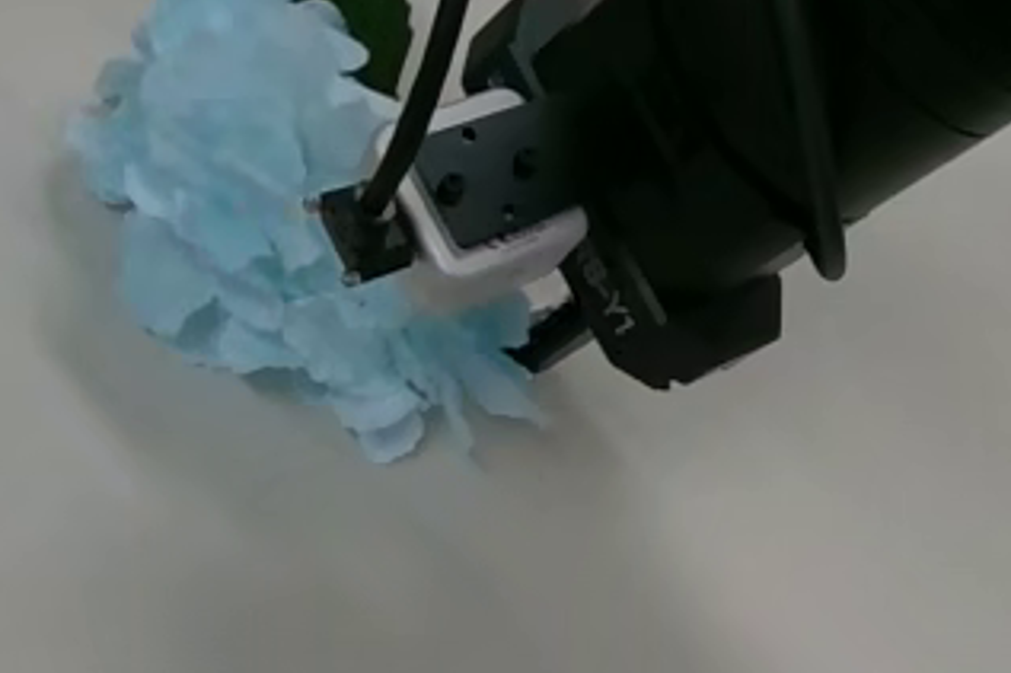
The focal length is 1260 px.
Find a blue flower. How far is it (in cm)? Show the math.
Pixel: (243, 167)
Endpoints: (151, 12), (414, 449)
Span in the image = √((414 - 151)² + (449 - 12)²) = 510 px
Physical span ≈ 14.6 cm
Depth = focal length × physical span / span in the image = 1260 × 14.6 / 510 = 36.1 cm
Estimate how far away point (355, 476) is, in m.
0.375
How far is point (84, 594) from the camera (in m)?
0.323
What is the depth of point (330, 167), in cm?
33.4
